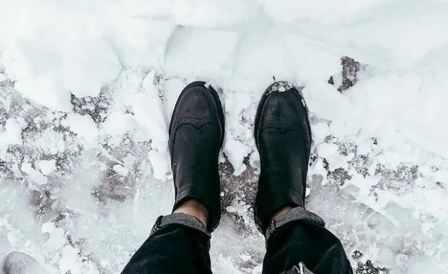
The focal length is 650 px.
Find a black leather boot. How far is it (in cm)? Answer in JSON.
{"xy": [197, 148], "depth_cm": 124.7}
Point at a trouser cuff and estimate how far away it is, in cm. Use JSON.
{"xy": [179, 221], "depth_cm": 109.7}
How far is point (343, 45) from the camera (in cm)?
120.2
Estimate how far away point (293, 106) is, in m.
1.24
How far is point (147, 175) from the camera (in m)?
1.27
